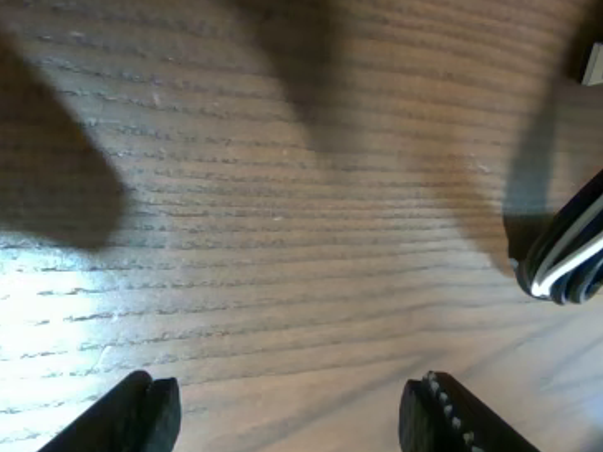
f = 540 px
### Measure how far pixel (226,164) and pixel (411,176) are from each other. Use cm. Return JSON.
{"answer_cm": 5.3}

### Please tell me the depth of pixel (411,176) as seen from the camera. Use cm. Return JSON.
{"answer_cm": 13.9}

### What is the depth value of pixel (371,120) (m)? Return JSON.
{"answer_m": 0.121}

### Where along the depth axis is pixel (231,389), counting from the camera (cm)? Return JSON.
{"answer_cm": 15.0}

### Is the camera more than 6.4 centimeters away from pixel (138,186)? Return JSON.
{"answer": true}

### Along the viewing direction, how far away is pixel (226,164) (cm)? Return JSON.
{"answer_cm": 10.8}

